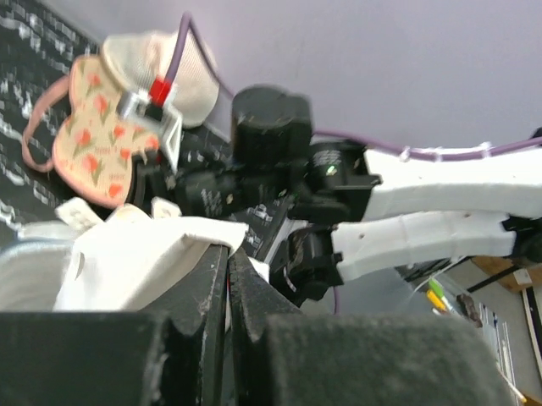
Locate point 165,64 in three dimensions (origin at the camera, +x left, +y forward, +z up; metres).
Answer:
(0.171, 0.579, 0.224)

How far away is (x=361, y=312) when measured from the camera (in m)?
0.662

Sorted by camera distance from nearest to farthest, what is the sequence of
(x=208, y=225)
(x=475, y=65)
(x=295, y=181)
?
(x=208, y=225), (x=295, y=181), (x=475, y=65)

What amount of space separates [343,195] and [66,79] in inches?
18.91

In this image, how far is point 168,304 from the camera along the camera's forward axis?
0.082 metres

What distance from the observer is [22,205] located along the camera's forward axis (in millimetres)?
438

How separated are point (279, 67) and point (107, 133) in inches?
12.66

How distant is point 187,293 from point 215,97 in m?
0.663

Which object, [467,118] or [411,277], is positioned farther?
[411,277]

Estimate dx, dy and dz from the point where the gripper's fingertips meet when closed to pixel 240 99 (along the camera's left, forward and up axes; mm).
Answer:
(9, 160, 107)

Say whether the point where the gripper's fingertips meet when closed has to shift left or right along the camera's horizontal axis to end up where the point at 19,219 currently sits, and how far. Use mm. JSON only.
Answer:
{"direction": "left", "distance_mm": 299}

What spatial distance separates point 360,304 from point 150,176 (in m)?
0.497

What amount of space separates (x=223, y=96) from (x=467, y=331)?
2.415 ft

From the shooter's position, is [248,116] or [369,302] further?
[369,302]

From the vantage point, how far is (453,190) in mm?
367

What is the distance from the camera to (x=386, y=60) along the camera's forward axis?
603 mm

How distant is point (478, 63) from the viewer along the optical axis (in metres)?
0.567

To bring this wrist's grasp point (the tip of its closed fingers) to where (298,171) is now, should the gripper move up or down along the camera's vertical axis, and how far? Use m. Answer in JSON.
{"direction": "up", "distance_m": 0.049}

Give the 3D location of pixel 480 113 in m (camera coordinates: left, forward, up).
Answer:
(-0.324, 0.604, 0.139)

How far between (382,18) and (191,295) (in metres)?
0.600

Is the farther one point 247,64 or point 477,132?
point 247,64

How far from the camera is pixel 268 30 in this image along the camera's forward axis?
63.1 centimetres

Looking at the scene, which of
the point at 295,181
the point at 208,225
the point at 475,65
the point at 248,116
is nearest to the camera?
the point at 208,225

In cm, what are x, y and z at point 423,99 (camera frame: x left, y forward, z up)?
(-24.4, 61.8, 16.7)

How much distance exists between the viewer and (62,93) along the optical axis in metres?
0.554

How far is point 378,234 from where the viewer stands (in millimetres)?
466

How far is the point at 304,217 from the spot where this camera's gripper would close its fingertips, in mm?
219
